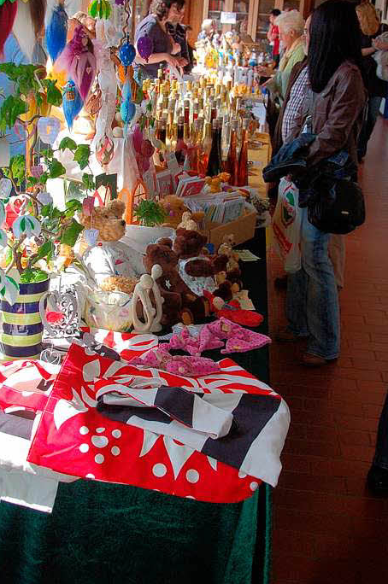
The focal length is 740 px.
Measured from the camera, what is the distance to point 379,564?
7.59ft

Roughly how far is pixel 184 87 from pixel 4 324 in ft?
11.1

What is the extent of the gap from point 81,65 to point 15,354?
72 centimetres

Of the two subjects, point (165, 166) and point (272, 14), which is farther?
point (272, 14)

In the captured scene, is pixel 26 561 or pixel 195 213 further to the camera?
pixel 195 213

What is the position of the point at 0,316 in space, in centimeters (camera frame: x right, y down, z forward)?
(-43, 5, 163)

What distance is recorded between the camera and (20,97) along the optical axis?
1.55 m

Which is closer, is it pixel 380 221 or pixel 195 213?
pixel 195 213

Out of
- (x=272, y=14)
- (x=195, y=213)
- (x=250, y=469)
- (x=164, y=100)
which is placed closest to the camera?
(x=250, y=469)

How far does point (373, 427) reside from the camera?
310cm

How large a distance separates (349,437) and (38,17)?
2106 mm

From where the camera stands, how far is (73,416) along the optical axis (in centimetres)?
135

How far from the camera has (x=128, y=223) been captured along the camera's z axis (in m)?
2.41

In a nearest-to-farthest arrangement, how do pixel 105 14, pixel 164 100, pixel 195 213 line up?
pixel 105 14, pixel 195 213, pixel 164 100

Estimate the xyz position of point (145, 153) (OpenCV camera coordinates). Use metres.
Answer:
(-0.16, -0.45, 2.37)

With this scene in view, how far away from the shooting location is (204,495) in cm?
133

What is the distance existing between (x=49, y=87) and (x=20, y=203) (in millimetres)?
251

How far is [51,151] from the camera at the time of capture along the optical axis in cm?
158

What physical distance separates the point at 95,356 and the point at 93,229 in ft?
1.85

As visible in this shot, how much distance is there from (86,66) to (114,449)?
96 centimetres

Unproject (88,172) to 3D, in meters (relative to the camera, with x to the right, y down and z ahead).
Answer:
(-0.30, -0.34, 2.11)

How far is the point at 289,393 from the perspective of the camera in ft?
10.9

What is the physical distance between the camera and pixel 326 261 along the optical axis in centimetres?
329
